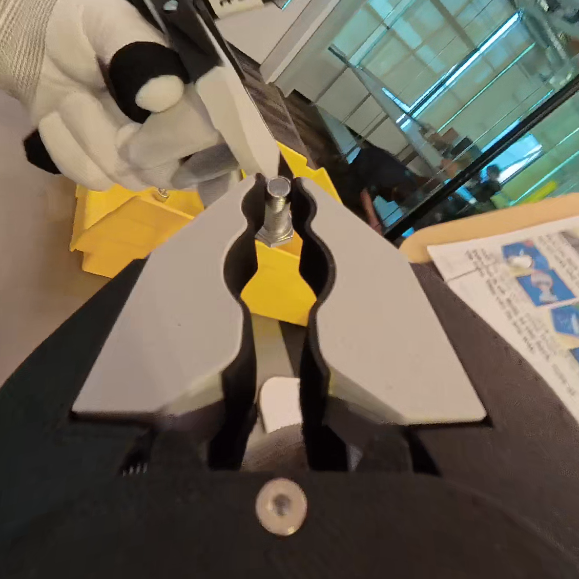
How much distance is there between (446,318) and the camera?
0.08 metres

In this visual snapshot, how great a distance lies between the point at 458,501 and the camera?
0.06 metres

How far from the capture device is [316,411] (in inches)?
13.67

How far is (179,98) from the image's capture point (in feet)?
0.55

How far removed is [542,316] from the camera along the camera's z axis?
0.32m

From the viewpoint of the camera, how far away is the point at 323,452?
0.30m

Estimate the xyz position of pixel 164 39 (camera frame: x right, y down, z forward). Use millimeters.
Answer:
(-57, -114, 169)

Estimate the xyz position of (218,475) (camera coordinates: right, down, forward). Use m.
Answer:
(-0.009, 0.023, 0.057)

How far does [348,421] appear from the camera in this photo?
0.08m

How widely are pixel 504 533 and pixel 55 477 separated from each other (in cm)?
5.7

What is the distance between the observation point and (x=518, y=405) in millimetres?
70

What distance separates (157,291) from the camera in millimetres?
87

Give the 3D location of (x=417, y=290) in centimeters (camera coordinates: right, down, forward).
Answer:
(2.7, -0.1, 8.9)
